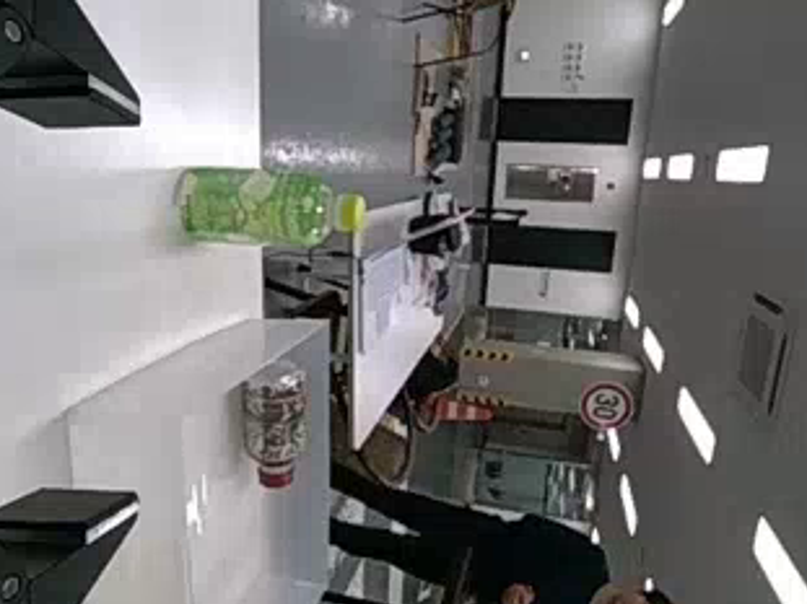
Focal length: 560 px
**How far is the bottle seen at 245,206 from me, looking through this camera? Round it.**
18 inches

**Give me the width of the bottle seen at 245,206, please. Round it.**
2 inches

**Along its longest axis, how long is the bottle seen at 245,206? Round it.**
6 inches

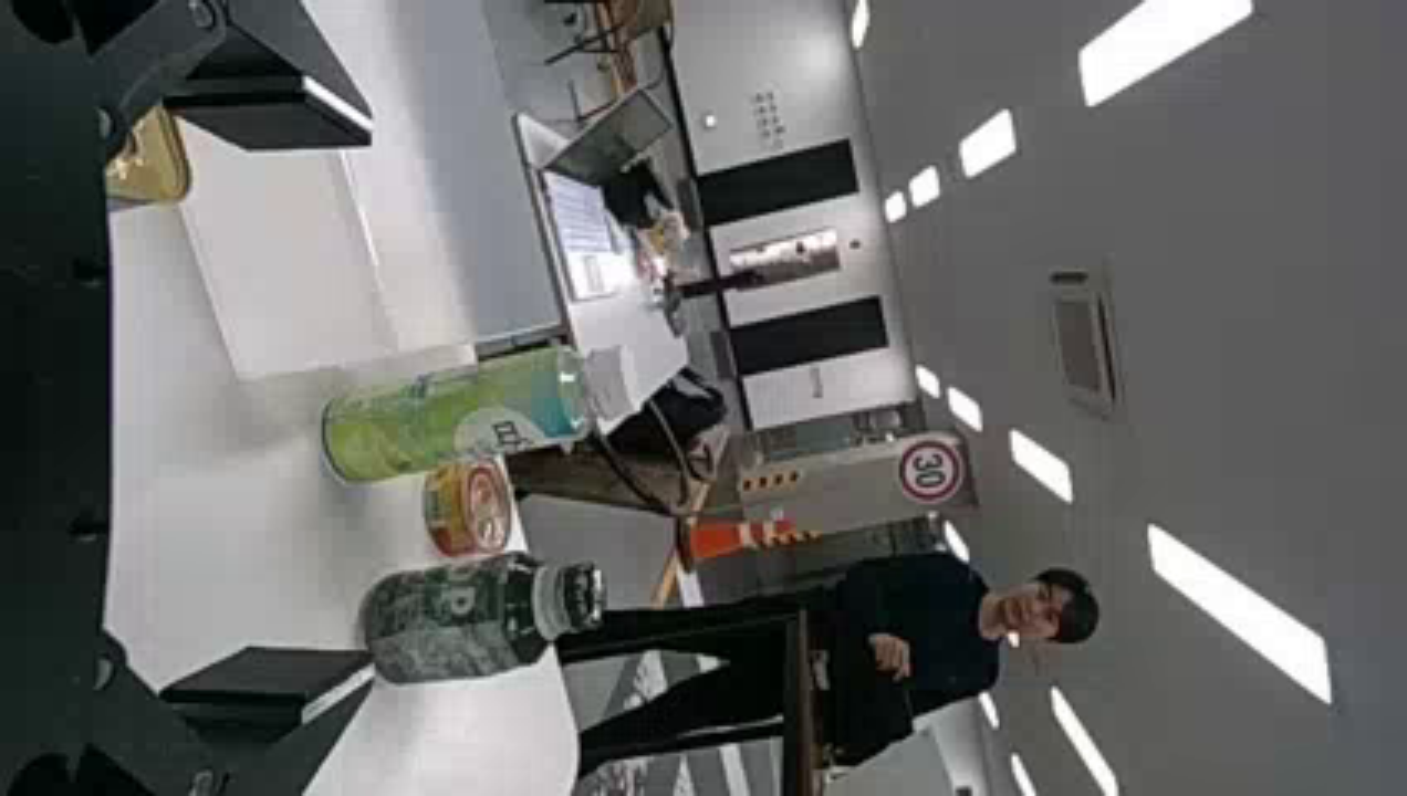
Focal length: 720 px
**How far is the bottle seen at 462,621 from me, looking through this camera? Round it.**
16 inches

